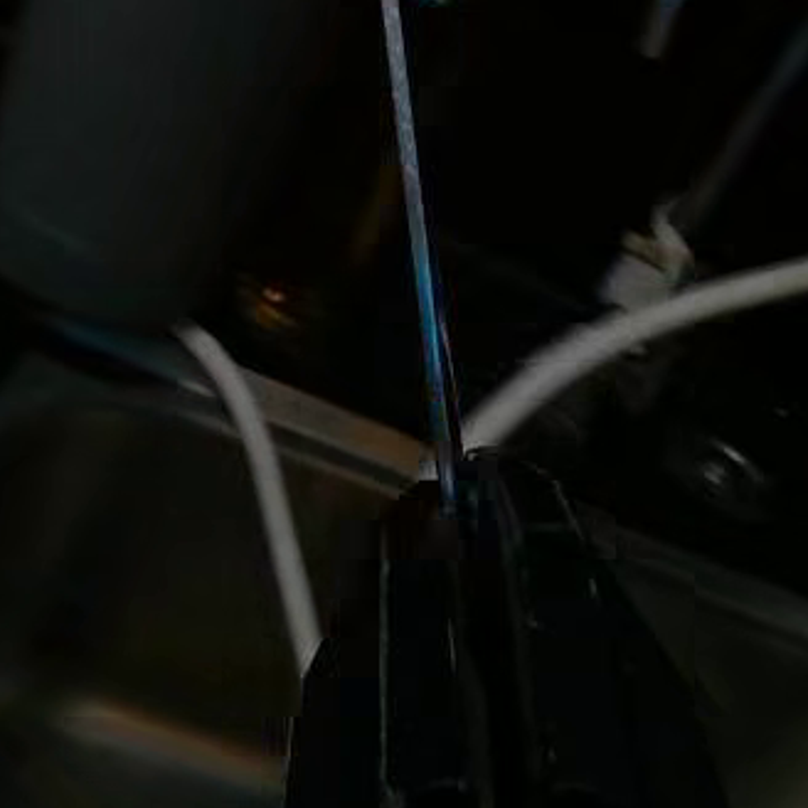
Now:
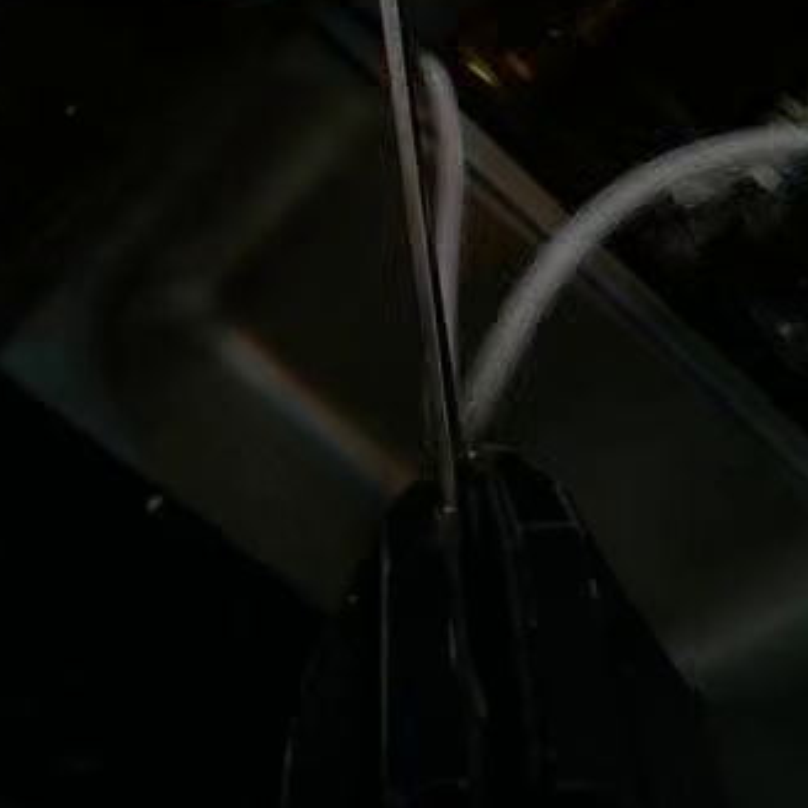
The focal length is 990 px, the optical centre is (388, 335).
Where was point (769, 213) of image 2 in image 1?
[648, 378]
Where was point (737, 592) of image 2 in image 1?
[765, 798]
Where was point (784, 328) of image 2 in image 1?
[712, 472]
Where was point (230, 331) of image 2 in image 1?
[66, 704]
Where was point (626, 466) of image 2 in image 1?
hidden
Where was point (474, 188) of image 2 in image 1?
[296, 457]
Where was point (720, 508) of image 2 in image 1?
[711, 711]
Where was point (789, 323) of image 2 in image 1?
[717, 463]
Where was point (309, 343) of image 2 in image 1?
[167, 683]
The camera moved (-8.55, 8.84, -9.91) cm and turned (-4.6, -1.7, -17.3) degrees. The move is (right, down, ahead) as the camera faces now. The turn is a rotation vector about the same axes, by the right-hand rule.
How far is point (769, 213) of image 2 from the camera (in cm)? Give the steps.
In image 1: (648, 378)
Lens distortion: small
With the camera's turn undone = (648, 378) rotated by (4.6, 1.7, 17.3) degrees = (665, 380)
Disparity in y = 380 − 213 = 167 px
Pixels from centre = 380 − 335 = 45 px
Depth = (focal length × move down − pixels from centre × move ahead) ÷ disparity = (990 × 8.84 − 45 × (-9.91)) ÷ 167 = (8751.6 − (-445.95)) ÷ 167 = 9197.55 ÷ 167 = 55.1 cm
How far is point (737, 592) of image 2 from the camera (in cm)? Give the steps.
In image 1: (765, 798)
Lens distortion: small
With the camera's turn undone = (765, 798) rotated by (4.6, 1.7, 17.3) degrees = (644, 801)
Disparity in y = 801 − 592 = 209 px
Pixels from centre = 801 − 335 = 466 px
Depth = (focal length × move down − pixels from centre × move ahead) ÷ disparity = (990 × 8.84 − 466 × (-9.91)) ÷ 209 = (8751.6 − (-4618.06)) ÷ 209 = 13369.66 ÷ 209 = 64.0 cm
